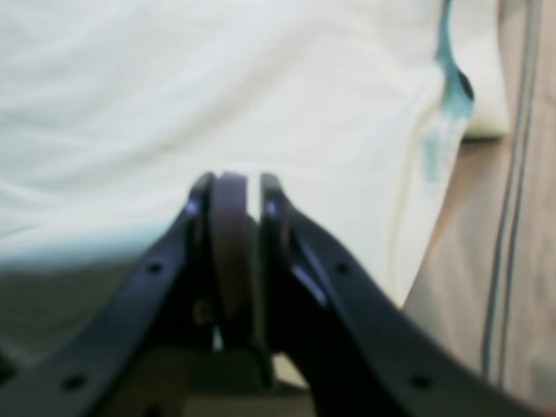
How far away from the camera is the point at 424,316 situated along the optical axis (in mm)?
223

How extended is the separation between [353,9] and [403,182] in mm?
153

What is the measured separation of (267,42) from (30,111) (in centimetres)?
16.4

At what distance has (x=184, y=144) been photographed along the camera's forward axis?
0.26m

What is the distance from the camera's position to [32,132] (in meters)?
0.25

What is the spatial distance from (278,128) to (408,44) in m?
0.12

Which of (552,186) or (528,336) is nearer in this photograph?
(528,336)

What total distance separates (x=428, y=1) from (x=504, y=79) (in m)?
0.09

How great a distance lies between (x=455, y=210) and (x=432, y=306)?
0.205ft

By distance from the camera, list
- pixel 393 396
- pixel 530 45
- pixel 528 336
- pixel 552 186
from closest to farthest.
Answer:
pixel 393 396 → pixel 528 336 → pixel 552 186 → pixel 530 45

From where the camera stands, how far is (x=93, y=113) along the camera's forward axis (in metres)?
0.26

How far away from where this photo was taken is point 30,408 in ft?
0.16

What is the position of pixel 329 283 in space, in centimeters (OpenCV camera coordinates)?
(0.9, 1.4, 7.8)

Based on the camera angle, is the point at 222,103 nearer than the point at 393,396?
No

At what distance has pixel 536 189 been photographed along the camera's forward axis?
0.27 m

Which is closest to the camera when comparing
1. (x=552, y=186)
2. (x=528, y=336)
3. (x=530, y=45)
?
(x=528, y=336)

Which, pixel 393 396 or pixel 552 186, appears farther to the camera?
pixel 552 186

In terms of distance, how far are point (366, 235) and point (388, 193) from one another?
0.03 meters

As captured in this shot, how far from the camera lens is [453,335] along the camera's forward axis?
0.725 feet

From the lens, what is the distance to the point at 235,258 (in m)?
0.09

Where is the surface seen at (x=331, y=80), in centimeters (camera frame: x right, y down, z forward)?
(3.5, -8.5, 29.5)

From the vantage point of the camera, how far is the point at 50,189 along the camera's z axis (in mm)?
220

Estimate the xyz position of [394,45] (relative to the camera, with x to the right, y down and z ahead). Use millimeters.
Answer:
(83, -116, 318)
